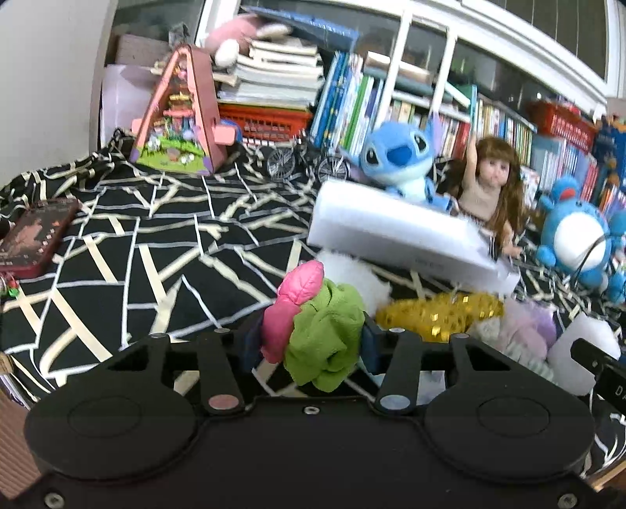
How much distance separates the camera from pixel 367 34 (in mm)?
678

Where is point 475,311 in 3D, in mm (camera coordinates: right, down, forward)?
(135, 52, 209)

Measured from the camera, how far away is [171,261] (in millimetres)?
253

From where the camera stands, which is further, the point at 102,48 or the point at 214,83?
the point at 214,83

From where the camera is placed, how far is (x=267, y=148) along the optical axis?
57.5cm

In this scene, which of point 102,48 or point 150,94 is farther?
point 150,94

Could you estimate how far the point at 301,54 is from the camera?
1.755 ft

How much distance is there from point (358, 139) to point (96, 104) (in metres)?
0.56

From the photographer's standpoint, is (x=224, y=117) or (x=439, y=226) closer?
(x=439, y=226)

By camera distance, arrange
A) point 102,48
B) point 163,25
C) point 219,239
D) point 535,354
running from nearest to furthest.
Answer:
point 535,354 → point 219,239 → point 102,48 → point 163,25

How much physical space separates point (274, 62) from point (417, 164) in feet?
1.21

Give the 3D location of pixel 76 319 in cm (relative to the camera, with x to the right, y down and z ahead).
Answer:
(-17.5, 5.4, 16.1)

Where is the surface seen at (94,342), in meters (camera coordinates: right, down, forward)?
(-0.148, 0.065, 0.152)

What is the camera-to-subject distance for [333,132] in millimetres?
596

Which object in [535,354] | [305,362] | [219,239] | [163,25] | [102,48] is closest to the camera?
[305,362]

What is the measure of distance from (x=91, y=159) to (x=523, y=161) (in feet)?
3.26

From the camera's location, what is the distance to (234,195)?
435mm

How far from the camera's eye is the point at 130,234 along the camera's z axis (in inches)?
10.85

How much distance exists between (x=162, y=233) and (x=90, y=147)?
0.35 m

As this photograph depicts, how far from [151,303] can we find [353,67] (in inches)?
22.66

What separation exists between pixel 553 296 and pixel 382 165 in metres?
0.40

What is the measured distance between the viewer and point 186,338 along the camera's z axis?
18.4cm

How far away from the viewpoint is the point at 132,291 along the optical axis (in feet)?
0.67
